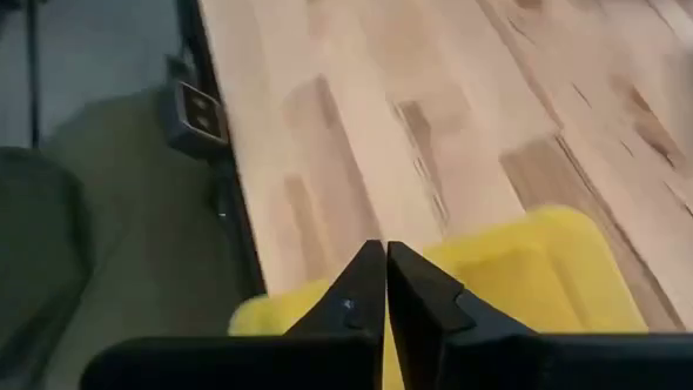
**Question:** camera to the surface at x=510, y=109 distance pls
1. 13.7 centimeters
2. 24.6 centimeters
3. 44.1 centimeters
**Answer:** 2. 24.6 centimeters

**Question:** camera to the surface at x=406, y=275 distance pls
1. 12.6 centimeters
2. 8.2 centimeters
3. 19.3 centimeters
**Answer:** 2. 8.2 centimeters

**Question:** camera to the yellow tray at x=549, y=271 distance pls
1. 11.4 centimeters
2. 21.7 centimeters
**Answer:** 2. 21.7 centimeters

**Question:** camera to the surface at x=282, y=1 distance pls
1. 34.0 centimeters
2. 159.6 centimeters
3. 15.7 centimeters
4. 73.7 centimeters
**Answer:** 1. 34.0 centimeters

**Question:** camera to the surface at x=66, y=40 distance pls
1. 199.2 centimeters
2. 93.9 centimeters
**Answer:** 1. 199.2 centimeters

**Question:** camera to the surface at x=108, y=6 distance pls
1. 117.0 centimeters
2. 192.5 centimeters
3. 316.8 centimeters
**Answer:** 2. 192.5 centimeters

